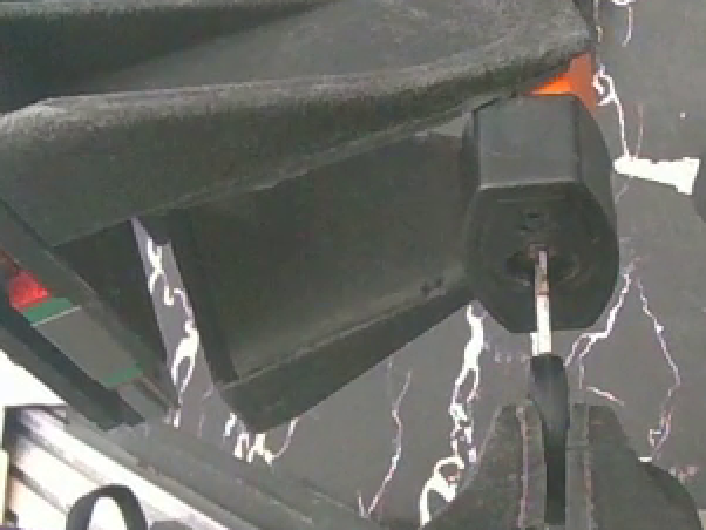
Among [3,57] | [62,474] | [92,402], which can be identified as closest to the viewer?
[3,57]

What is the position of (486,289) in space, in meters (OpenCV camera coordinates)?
(0.022, 0.004, 0.162)

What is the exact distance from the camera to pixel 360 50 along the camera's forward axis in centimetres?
14.8

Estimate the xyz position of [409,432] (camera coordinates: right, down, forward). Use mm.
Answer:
(23, 65, 394)

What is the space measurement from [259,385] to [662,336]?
0.500 feet

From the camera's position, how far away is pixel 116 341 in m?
0.17

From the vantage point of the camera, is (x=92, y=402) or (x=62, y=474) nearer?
(x=92, y=402)

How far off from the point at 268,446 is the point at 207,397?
6.2cm

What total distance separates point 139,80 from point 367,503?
11.38 inches

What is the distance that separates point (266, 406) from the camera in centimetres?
19.6

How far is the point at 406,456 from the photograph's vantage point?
0.39 metres

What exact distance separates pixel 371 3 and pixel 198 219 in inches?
2.48

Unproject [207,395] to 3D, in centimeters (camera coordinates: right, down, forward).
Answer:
(-6.8, 6.5, 52.7)

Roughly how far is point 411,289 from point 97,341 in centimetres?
5.2

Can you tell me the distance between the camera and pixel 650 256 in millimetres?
304

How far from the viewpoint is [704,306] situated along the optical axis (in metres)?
0.28

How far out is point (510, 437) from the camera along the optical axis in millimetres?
125

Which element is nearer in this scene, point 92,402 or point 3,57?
point 3,57

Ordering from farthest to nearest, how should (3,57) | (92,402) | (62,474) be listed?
(62,474), (92,402), (3,57)

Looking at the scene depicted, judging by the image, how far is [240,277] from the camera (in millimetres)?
192

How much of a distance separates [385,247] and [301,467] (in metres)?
0.28

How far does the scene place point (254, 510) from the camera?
485 millimetres
